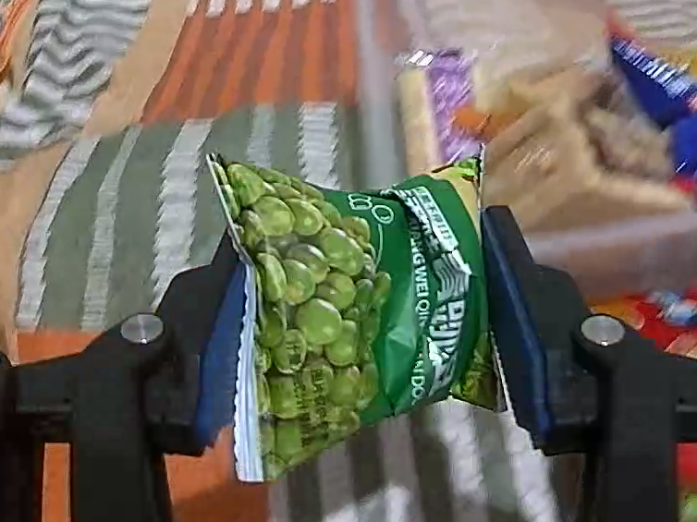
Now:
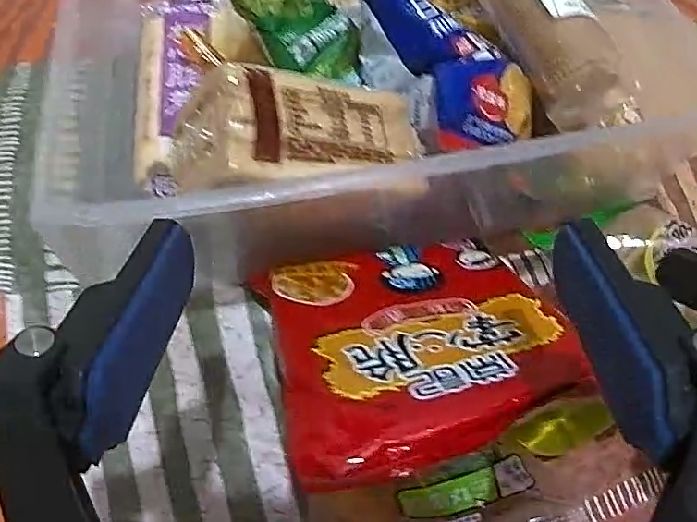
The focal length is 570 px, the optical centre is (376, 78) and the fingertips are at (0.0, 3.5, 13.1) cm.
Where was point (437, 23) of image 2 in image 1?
[671, 84]
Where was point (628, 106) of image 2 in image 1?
out of view
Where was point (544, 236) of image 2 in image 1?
out of view
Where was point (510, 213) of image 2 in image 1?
out of view
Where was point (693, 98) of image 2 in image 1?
out of view
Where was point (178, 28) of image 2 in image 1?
[443, 80]
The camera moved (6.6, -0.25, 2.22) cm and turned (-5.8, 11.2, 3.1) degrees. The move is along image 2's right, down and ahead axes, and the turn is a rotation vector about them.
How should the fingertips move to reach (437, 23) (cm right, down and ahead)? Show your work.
Match in image 1: (671, 84)
Lens distortion: too large to triangulate
Depth ≈ 20.9 cm
Right of the camera = (x − centre x) × depth ÷ focal length = (437 − 376) × 20.9 ÷ 570 = 2.2 cm
Down from the camera = (y − centre y) × depth ÷ focal length = (23 − 78) × 20.9 ÷ 570 = -2.0 cm
From the fingertips = (right, down, depth) − fingertips = (2.2, -2.0, 20.9) − (0.0, 3.5, 13.1) = (2.2, -5.5, 7.8) cm
Between the fingers? no
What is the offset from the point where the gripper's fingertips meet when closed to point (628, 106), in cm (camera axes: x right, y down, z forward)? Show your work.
Match in image 1: out of view, so can't triangulate
Depth ≈ 21.2 cm
Right of the camera ≈ 10.1 cm
Down from the camera ≈ 1.1 cm
From the fingertips = (right, down, depth) − fingertips = (10.1, 1.1, 21.2) − (0.0, 3.5, 13.1) = (10.1, -2.4, 8.1) cm
Between the fingers? no
